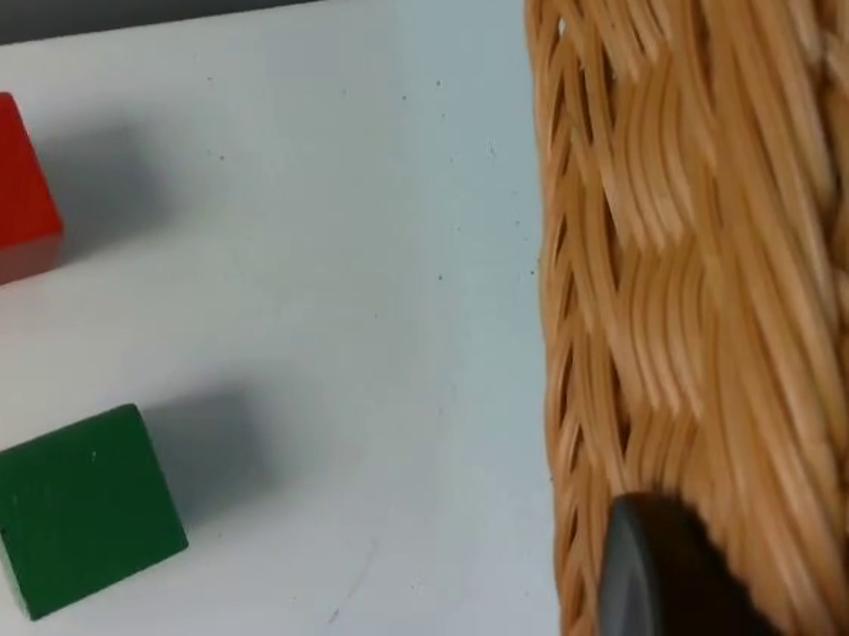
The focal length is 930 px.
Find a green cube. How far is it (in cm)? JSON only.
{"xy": [78, 503], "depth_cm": 28.7}
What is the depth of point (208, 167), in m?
0.390
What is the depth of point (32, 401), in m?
0.337
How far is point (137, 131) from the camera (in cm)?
38.3
